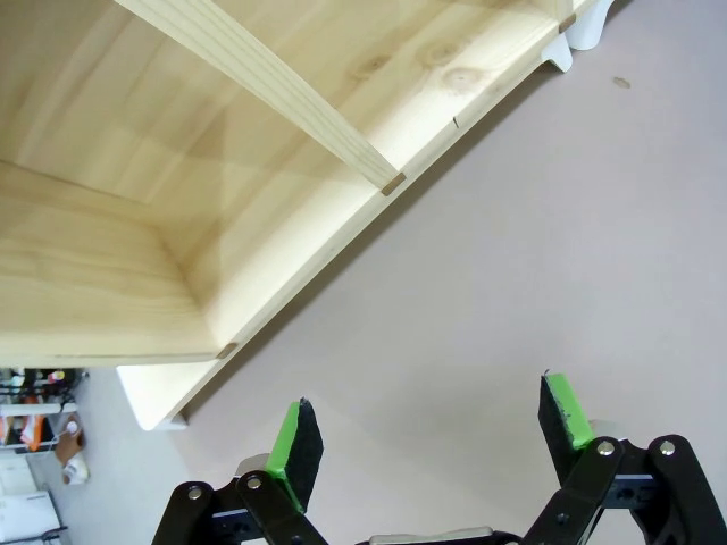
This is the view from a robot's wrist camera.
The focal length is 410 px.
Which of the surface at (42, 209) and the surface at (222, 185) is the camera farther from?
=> The surface at (222, 185) lies farther out.
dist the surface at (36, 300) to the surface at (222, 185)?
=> ~18.6 centimetres
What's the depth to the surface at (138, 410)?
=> Estimated at 38.4 centimetres.
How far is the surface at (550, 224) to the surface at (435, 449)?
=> I get 19.7 centimetres.
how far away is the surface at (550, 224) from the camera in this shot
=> Estimated at 28.9 centimetres.
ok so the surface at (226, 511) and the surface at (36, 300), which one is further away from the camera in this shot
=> The surface at (36, 300) is the more distant one.
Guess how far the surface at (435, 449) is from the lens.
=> That's 30.7 centimetres.
